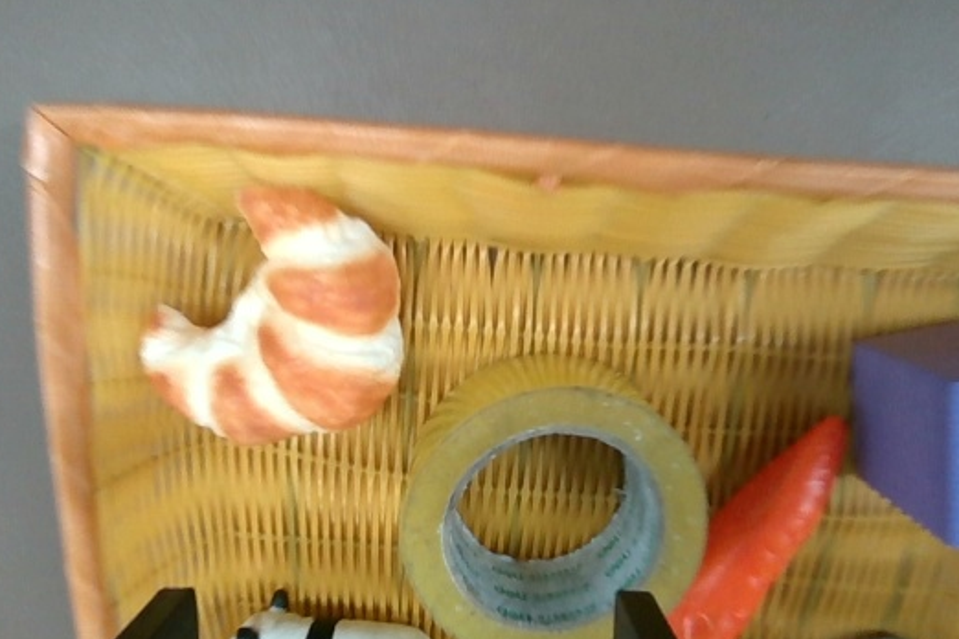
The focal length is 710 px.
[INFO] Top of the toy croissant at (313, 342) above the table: 5 cm
